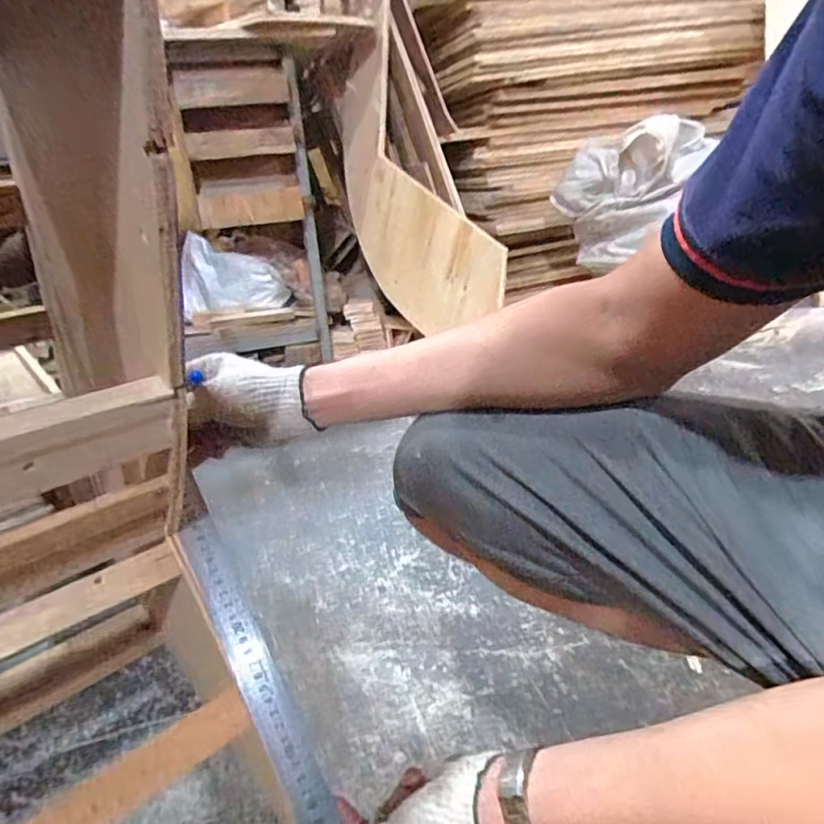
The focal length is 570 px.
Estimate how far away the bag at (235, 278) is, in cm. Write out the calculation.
Endpoints: (182, 290), (290, 291)
Physical span ≈ 27.6 cm
Apparent span = √((290 - 182)² + (291 - 290)²) = 108 px
Distance from the camera = focal length × physical span / apparent span = 570 × 27.6 / 108 = 145.7 cm
